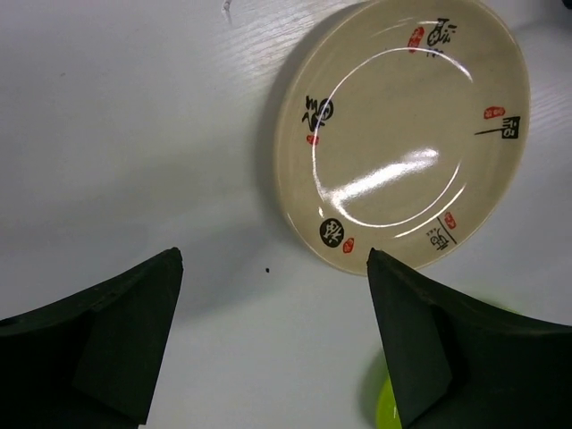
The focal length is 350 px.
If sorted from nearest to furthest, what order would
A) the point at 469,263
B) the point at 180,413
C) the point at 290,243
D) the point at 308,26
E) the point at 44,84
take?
1. the point at 44,84
2. the point at 308,26
3. the point at 290,243
4. the point at 180,413
5. the point at 469,263

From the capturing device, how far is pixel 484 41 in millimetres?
180

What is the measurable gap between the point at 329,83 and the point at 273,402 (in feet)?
0.705

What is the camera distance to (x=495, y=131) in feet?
0.673

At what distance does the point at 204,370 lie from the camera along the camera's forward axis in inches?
8.64

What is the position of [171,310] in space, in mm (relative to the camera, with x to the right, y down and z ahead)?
(-47, 38, 139)

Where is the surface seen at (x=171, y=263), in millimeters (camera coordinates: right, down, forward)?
(-47, 19, 138)

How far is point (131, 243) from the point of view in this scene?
6.94 inches

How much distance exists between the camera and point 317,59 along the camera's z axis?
161 millimetres

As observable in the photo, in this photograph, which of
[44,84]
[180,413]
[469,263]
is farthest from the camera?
[469,263]

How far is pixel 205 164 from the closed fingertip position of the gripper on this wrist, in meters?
0.060

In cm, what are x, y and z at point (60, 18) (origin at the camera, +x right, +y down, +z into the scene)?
(-8.9, -7.7, 13.5)

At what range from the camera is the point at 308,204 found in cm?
18.8

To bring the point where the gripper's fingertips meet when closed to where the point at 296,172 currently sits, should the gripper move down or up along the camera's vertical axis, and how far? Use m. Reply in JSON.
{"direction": "up", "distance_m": 0.040}

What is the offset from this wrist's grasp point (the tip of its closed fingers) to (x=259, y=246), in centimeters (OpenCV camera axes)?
(-1.0, -0.1, 4.9)

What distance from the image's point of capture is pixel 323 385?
25.6 centimetres

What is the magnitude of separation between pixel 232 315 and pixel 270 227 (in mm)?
60

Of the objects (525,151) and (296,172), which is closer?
(296,172)

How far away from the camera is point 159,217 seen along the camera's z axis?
0.176m

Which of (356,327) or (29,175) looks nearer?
(29,175)

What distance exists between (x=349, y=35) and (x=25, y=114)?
145 mm

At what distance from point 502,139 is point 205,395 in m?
0.245

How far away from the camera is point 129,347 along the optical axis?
10.3cm

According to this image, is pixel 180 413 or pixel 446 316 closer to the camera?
pixel 446 316

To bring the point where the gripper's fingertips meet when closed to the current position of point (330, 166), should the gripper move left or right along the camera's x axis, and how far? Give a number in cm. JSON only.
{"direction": "right", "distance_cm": 2.9}

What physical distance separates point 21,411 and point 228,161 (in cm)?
12.8

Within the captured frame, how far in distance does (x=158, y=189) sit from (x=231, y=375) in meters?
0.133
